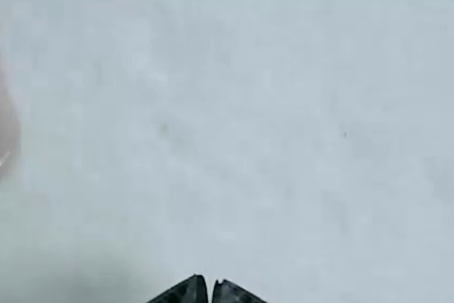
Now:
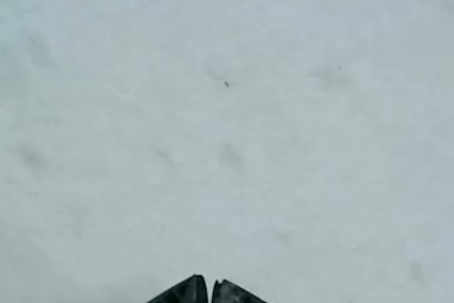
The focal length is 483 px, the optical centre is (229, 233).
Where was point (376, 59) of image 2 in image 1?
out of view
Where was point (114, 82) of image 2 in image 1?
[252, 99]
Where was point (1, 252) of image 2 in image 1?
[96, 207]
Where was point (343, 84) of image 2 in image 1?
[434, 189]
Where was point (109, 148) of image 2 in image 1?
[225, 155]
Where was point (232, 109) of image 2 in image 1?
[339, 168]
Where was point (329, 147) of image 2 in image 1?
[404, 238]
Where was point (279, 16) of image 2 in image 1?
[407, 106]
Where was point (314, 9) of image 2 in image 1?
[436, 113]
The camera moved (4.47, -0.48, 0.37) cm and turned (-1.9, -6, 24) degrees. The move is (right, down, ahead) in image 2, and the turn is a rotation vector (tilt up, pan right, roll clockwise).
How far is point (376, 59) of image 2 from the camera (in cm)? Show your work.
Match in image 1: out of view, so can't triangulate
Depth: about 18.9 cm
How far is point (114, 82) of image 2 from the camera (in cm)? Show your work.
Match in image 1: (252, 99)
Lens distortion: small
Without the rotation = (252, 99) rotated by (1.9, 6, -24) degrees = (241, 73)
Shift in x = 241 - 114 = 127 px
Pixels from centre = 241 - 229 = 12 px
Depth = (focal length * move right - pixels from centre * move ahead) / shift = (483 * 4.47 - 12 * 0.37) / 127 = (2159.01 - 4.44) / 127 = 2154.57 / 127 = 17.0 cm
